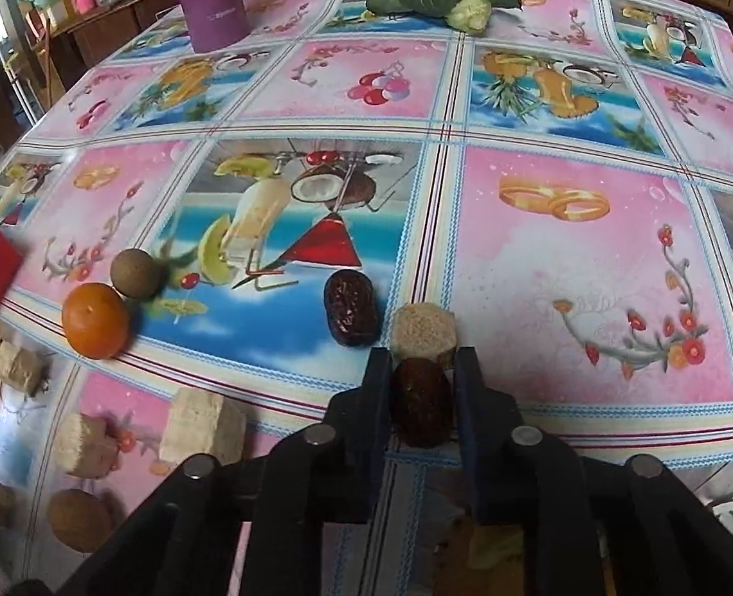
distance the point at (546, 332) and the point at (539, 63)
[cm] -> 22.8 cm
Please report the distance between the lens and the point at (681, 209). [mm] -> 152 mm
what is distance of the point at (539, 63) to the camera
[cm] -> 24.0 cm
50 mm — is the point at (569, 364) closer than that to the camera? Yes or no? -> no
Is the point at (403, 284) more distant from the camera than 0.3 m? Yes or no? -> no
